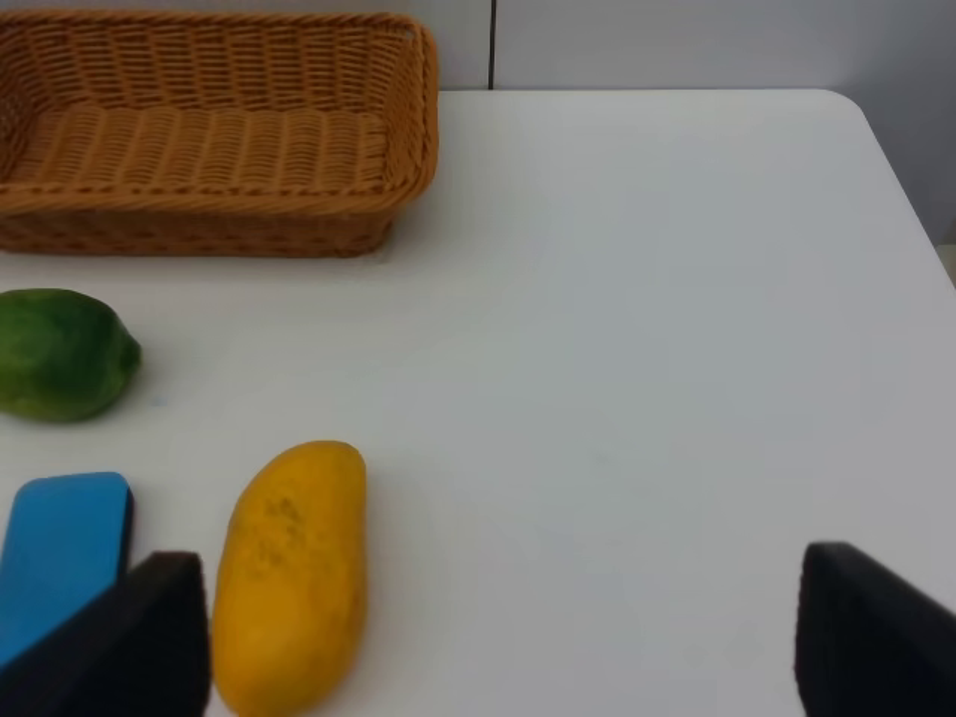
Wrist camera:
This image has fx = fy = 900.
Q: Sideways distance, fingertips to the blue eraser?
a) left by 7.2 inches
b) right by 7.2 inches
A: a)
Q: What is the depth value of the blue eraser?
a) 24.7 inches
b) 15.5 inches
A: b)
